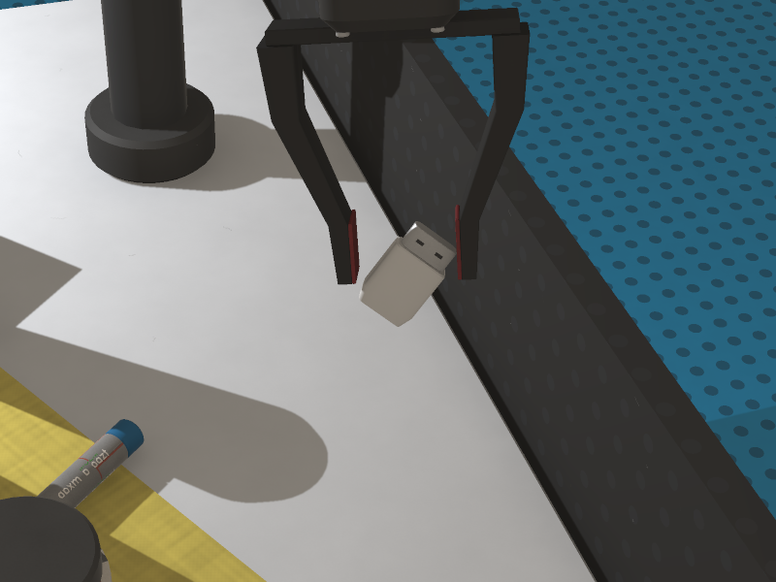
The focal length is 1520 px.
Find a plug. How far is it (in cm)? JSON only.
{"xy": [406, 274], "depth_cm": 59.1}
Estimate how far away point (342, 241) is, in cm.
58.4
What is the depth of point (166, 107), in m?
1.039
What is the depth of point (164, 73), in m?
1.022
